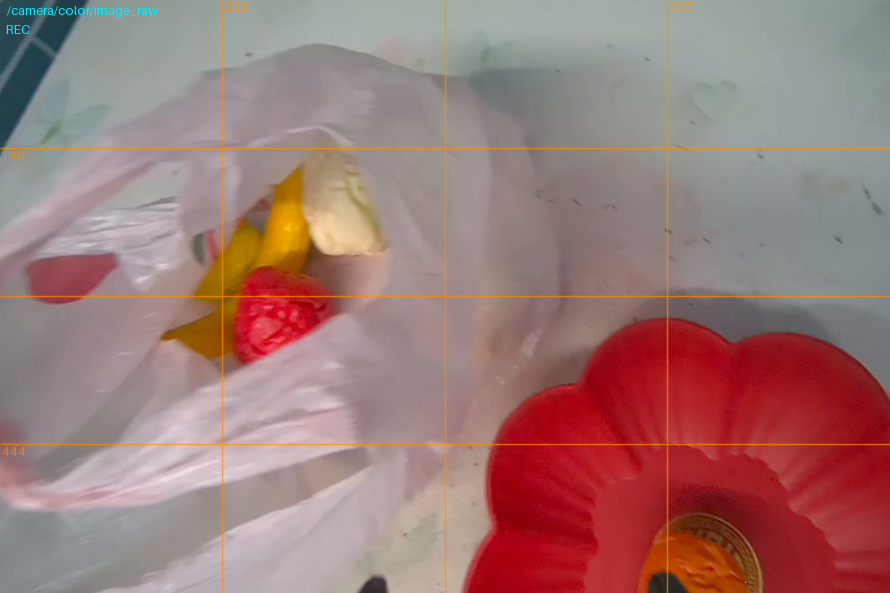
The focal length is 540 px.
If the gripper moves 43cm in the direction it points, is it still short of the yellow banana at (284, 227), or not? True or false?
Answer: false
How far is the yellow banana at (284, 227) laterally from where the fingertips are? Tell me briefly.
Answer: I'd say 16.5cm left.
